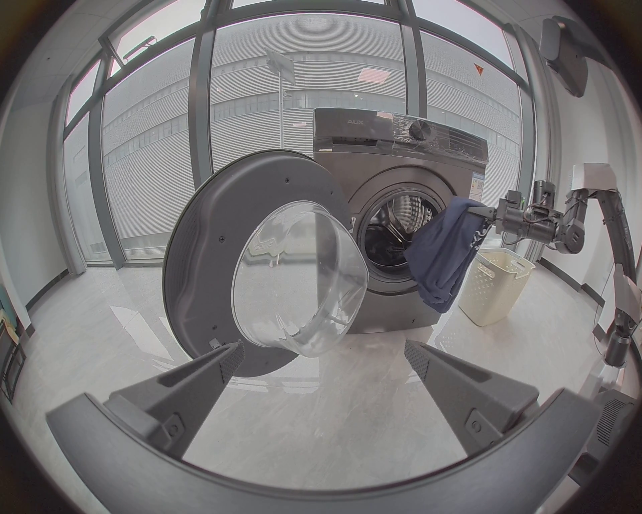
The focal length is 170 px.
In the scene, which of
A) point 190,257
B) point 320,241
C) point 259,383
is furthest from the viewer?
point 259,383

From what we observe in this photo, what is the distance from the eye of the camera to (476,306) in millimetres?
707

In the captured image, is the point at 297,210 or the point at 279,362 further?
the point at 279,362

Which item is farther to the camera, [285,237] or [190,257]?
[285,237]

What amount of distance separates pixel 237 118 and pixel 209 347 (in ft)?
4.449

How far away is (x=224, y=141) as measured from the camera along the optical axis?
986mm

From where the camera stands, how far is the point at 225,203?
0.181 m

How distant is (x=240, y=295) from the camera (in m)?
0.226

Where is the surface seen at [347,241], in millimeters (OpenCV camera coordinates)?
(55, -32, 361)

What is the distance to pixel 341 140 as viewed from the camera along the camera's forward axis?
39.9 cm

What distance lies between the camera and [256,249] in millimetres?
228

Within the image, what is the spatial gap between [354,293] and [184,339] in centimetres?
32.8

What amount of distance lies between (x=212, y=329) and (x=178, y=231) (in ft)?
0.439

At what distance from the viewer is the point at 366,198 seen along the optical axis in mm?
485

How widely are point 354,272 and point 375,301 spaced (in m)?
0.327

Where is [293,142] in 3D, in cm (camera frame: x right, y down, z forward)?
(-18.2, -76.1, 102.7)

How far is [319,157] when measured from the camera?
0.425 m

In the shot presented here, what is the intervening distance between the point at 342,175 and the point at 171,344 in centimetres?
103.0

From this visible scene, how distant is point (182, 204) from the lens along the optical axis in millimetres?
1091

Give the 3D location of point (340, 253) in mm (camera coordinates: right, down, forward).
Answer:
(41, -8, 362)

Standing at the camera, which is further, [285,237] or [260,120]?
[260,120]

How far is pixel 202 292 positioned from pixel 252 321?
87 mm

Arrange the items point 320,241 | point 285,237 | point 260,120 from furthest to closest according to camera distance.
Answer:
1. point 260,120
2. point 320,241
3. point 285,237
